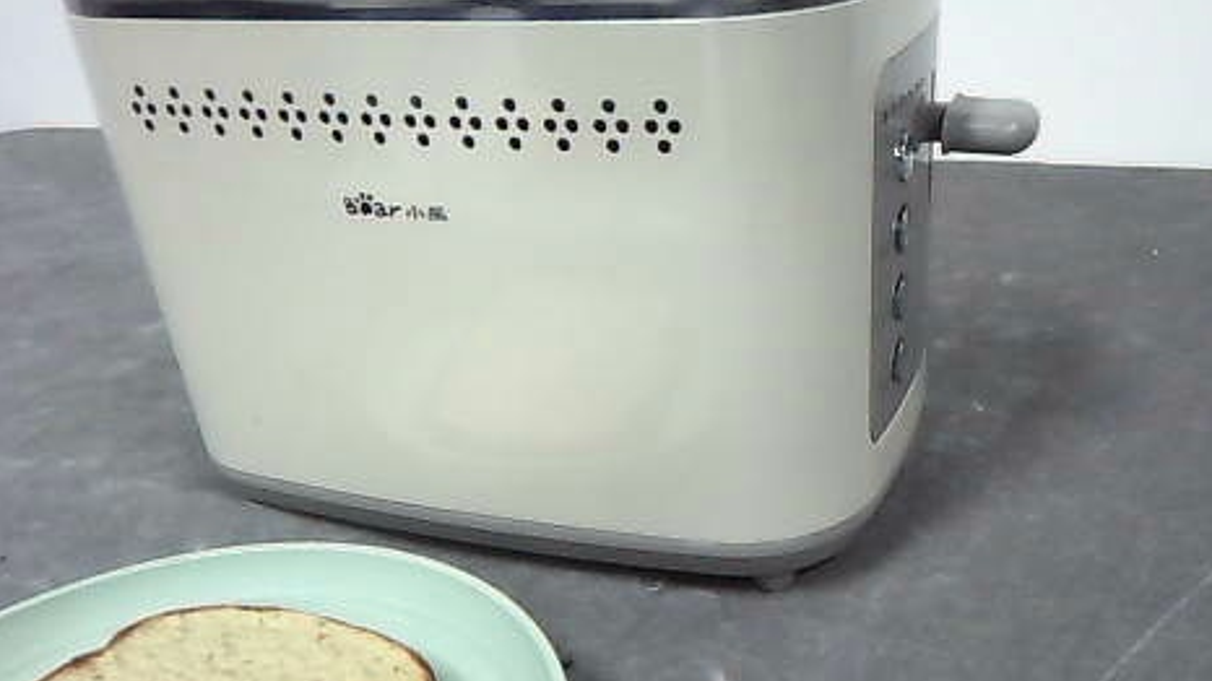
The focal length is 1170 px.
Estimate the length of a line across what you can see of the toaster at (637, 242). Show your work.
Physical size ~ 24.3 cm
Endpoints: (148, 269), (925, 227)
Apparent size = sqrt((925 - 148)**2 + (269 - 227)**2) = 778 px
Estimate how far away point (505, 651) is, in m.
0.32
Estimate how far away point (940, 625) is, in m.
0.35
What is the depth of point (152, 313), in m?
0.60
